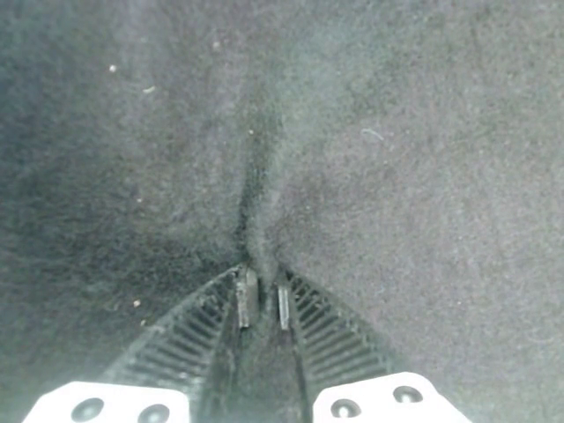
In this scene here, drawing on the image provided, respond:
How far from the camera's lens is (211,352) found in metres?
0.096

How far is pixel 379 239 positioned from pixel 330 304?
0.048 m

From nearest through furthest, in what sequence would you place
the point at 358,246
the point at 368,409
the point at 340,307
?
the point at 368,409, the point at 340,307, the point at 358,246

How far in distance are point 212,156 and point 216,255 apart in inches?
1.41

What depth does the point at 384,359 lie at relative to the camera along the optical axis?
0.093 meters

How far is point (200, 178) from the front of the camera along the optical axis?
0.469 feet

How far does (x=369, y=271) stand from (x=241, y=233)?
0.051 metres

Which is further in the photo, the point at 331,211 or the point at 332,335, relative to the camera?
the point at 331,211

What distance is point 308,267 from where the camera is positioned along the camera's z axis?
0.487ft

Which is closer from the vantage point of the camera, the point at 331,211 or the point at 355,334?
the point at 355,334

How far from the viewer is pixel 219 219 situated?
0.144m

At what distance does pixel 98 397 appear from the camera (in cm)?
7.7

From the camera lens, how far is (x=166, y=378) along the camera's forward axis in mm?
88

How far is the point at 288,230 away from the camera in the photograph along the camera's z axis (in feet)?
0.482

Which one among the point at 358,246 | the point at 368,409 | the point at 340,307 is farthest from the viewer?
the point at 358,246

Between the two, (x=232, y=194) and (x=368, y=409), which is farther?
(x=232, y=194)

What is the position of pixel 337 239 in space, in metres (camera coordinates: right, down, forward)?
(0.016, 0.010, 0.150)

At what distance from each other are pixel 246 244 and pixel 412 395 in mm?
80

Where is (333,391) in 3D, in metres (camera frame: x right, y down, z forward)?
(0.008, 0.036, 0.081)

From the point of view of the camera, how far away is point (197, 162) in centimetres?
14.2

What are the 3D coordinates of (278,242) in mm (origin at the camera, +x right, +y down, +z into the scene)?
(-6, 11, 146)
